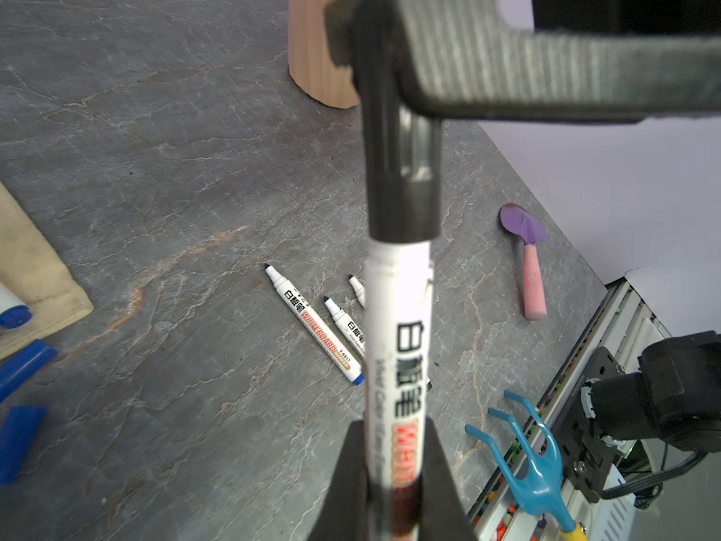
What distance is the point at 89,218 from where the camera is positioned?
9.62 inches

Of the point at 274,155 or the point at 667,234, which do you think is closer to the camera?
the point at 274,155

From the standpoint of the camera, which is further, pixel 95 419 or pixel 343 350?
pixel 343 350

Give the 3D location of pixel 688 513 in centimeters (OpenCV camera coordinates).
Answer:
(39.7, 27.5, 34.0)

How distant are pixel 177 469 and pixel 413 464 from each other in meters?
0.198

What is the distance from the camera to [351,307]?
0.293m

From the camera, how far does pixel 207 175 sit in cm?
29.8

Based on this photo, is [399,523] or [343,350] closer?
[399,523]

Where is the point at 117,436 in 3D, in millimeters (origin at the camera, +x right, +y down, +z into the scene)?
(-144, 93, 195)

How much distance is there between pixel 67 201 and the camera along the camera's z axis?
24.4 cm

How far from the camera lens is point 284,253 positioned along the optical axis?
0.291 metres

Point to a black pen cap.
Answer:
(402, 187)

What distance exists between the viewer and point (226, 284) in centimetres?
25.9

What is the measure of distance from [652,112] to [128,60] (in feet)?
1.412

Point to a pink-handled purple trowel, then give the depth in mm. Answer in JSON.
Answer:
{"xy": [528, 262], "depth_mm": 398}

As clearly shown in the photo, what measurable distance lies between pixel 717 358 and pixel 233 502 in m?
0.408

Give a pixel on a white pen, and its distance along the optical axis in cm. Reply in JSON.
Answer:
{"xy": [397, 337], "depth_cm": 5.3}

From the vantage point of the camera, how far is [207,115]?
330 millimetres

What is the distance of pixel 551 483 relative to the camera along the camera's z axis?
26.1 centimetres

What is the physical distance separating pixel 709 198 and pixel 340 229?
56.7cm
